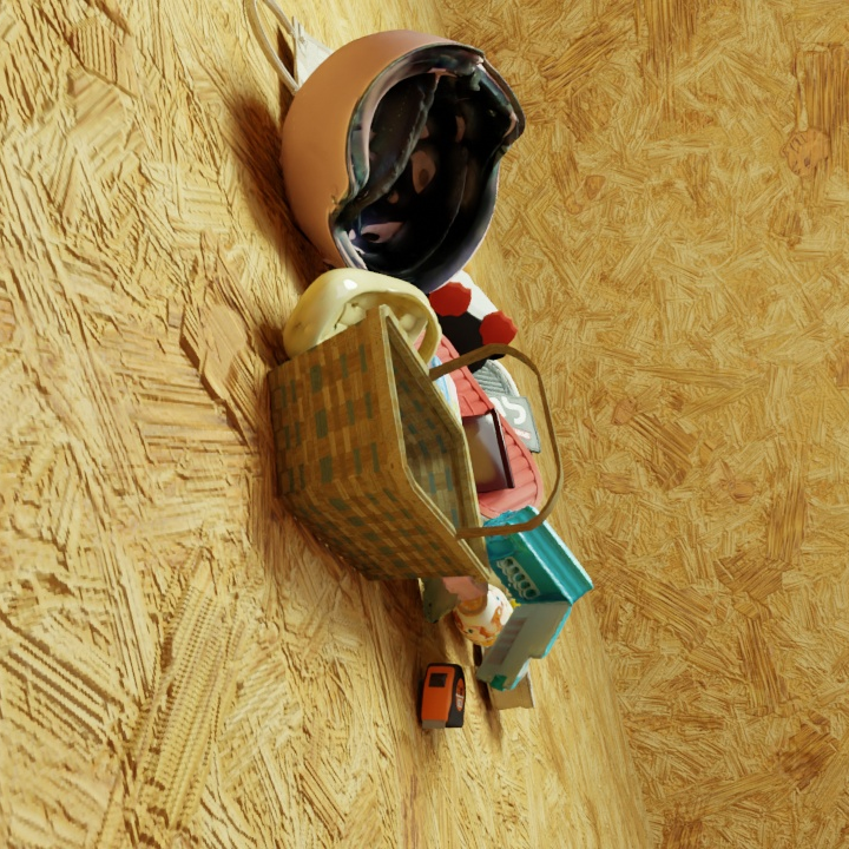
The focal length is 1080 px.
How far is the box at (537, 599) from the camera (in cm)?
102.1
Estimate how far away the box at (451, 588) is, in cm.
104.6
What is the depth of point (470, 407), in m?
1.186
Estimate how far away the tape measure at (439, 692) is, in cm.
97.4
